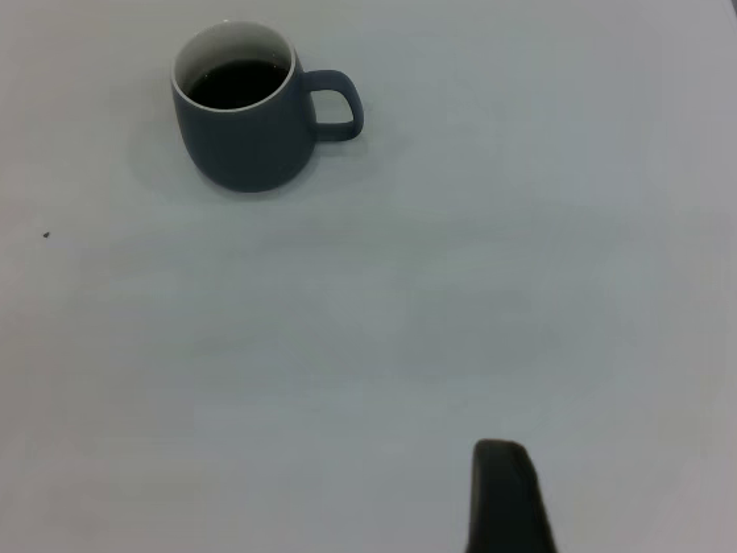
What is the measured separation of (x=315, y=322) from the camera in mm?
533

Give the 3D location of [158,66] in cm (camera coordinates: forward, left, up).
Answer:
(64.6, 16.9, 16.9)

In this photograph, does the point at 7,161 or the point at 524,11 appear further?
the point at 524,11

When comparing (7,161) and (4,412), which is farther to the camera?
(7,161)

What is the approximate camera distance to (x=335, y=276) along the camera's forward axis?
1.805 ft

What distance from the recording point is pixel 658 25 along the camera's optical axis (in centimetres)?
66.6

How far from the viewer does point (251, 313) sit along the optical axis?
536 mm

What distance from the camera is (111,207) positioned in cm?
57.9

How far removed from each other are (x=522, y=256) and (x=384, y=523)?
20.5 centimetres

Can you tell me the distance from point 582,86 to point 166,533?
1.458 ft

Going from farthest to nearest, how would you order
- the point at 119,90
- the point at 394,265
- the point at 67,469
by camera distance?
the point at 119,90 > the point at 394,265 > the point at 67,469

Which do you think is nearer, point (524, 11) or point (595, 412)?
point (595, 412)

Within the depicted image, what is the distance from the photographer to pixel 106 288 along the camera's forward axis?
546mm

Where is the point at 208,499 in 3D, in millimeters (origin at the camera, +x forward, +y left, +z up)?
(476, 94, -132)

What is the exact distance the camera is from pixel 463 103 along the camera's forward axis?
626mm

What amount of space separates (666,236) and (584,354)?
0.368ft

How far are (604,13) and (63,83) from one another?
443 mm

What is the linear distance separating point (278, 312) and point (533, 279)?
0.174 meters

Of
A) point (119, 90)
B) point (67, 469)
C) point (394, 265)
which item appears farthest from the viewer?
point (119, 90)

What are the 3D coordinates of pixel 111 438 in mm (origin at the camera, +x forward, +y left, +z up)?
(494, 158, -100)

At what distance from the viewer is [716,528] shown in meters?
0.469

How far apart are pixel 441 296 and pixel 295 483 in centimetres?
15.7

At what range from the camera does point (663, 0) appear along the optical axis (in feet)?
2.234
